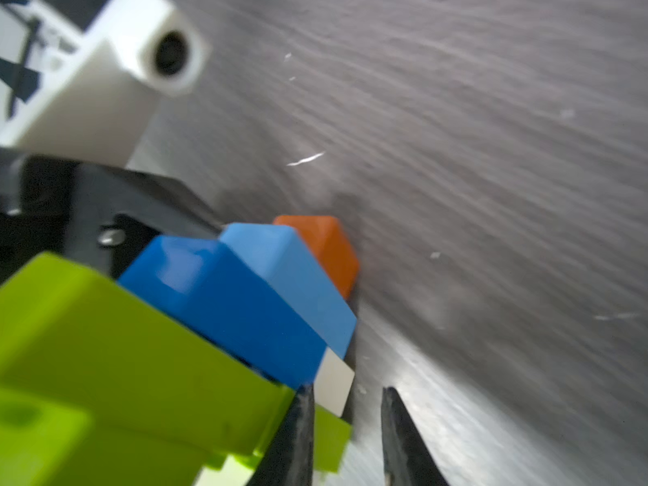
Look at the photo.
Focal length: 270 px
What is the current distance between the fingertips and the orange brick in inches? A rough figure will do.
2 inches
